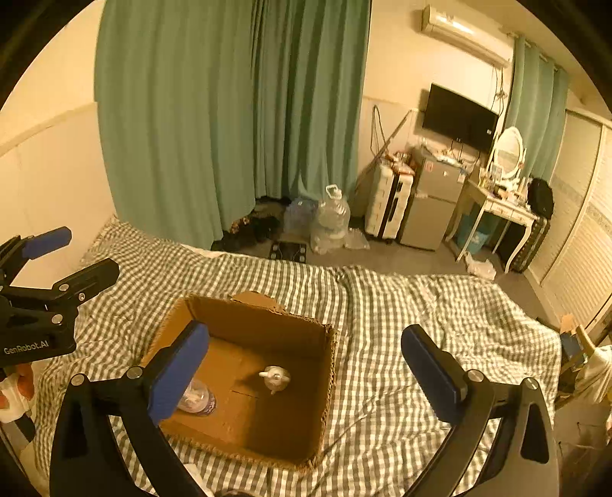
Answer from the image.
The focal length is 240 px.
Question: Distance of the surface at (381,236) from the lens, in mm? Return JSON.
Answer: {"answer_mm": 1912}

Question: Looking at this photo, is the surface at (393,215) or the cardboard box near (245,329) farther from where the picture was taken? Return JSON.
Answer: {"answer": "surface at (393,215)"}

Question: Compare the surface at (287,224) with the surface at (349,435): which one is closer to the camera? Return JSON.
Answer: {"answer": "surface at (349,435)"}

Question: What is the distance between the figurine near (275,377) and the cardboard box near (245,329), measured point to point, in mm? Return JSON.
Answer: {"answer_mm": 105}

